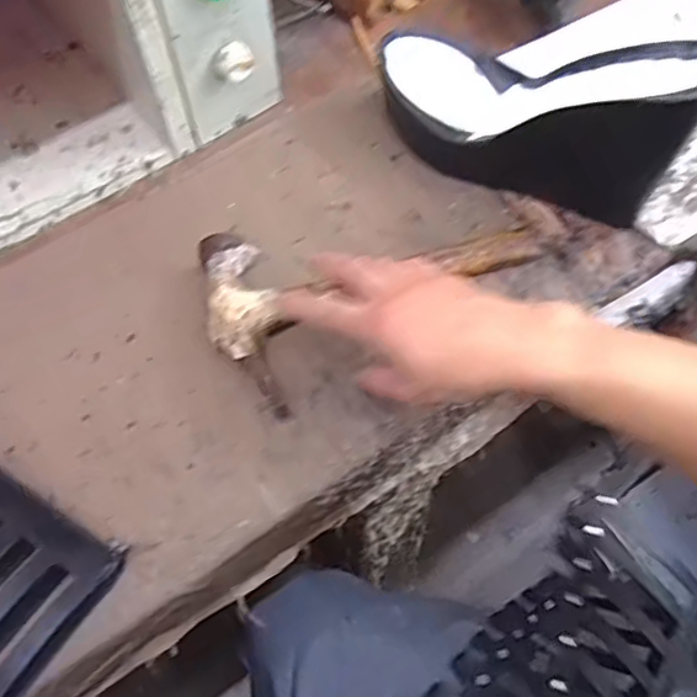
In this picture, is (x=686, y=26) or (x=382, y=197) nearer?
(x=382, y=197)

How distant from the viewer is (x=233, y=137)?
1.929 feet

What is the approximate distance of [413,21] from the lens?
2.104 ft

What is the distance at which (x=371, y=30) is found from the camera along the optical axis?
63.9 centimetres

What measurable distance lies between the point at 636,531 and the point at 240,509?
0.67 metres

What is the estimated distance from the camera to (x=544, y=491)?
1112 mm

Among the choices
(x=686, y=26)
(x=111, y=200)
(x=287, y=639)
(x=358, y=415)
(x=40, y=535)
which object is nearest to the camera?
(x=40, y=535)

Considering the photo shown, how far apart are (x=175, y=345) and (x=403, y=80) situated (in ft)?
0.89

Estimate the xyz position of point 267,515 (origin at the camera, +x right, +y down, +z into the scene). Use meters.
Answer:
(-0.049, 0.102, 0.432)

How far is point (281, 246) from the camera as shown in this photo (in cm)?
53.3

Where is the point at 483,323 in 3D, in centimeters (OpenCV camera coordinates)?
(7.2, -1.4, 37.9)

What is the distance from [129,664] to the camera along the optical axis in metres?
0.45

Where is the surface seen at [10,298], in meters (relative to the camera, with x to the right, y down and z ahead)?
(-0.251, -0.037, 0.522)

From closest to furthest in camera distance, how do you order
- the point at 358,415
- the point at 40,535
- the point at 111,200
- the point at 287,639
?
the point at 40,535
the point at 358,415
the point at 287,639
the point at 111,200

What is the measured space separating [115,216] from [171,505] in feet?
0.78

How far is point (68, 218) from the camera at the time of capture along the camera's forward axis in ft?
1.80

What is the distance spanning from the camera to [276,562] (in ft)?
1.61

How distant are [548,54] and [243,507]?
1.782 ft

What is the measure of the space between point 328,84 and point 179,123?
5.88 inches

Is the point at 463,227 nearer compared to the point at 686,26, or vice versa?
the point at 463,227

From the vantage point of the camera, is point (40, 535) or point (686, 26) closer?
point (40, 535)

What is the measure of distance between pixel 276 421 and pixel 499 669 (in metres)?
0.23

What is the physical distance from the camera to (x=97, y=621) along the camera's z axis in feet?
1.33
